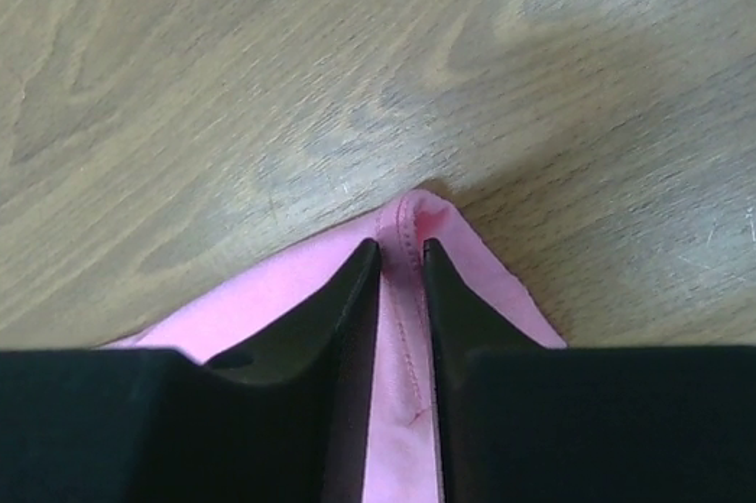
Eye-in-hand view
What distance separates the pink cloth at (399, 484) from the camera? (in centimetres)
Answer:
17.5 cm, roughly.
